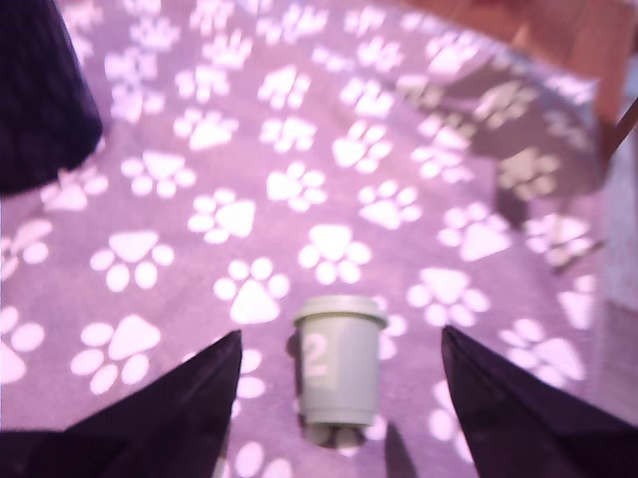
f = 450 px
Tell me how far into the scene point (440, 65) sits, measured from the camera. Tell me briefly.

The distance from the camera to point (440, 65) is 9.4 inches.

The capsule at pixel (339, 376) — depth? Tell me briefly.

In this image, the depth of the capsule at pixel (339, 376) is roughly 5.2 inches.

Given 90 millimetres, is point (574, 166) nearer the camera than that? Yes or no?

No

